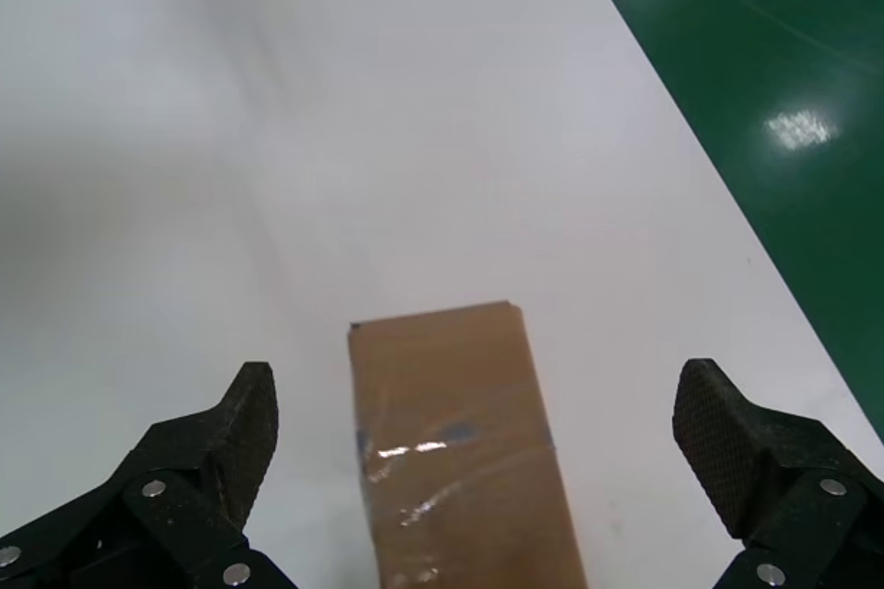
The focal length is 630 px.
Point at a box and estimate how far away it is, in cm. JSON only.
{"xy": [465, 459], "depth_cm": 16.6}
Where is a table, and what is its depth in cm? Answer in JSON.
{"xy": [186, 184], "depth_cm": 50.3}
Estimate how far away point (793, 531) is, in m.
0.09
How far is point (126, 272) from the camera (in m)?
0.47
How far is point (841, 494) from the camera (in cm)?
9.6
